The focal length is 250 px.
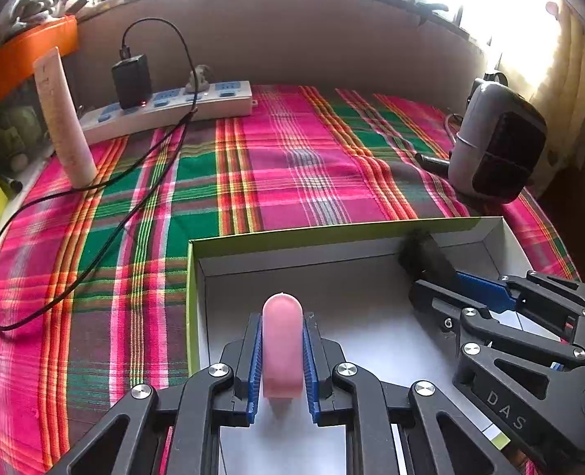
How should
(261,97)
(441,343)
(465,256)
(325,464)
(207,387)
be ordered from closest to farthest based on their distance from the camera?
(207,387) < (325,464) < (441,343) < (465,256) < (261,97)

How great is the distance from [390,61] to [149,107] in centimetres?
45.7

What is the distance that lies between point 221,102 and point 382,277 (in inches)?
9.98

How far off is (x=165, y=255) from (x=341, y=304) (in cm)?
11.5

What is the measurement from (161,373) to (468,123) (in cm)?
31.1

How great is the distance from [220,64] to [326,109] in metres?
0.23

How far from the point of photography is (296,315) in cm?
10.9

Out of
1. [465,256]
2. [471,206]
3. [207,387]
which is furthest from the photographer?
[471,206]

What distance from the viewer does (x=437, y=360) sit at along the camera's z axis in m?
0.12

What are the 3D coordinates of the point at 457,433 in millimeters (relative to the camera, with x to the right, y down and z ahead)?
(47, 52, 43)

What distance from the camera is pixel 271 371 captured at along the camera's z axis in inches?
3.72

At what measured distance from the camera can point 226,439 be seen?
9.0 centimetres

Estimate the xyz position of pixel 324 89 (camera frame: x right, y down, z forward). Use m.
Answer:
(0.056, -0.253, 0.378)

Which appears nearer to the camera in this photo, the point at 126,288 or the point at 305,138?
the point at 126,288

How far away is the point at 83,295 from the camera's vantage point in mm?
125

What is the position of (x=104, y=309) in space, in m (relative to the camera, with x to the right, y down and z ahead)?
(-0.117, 0.043, 0.123)

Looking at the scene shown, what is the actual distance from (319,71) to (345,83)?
0.192 ft

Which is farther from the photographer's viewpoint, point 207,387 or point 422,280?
point 422,280

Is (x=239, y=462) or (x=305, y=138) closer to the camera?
(x=239, y=462)

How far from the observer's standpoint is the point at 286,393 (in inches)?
3.72

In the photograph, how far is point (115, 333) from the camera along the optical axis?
0.378 ft

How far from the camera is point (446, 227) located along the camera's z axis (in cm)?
15.7

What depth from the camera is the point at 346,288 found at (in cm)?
14.9
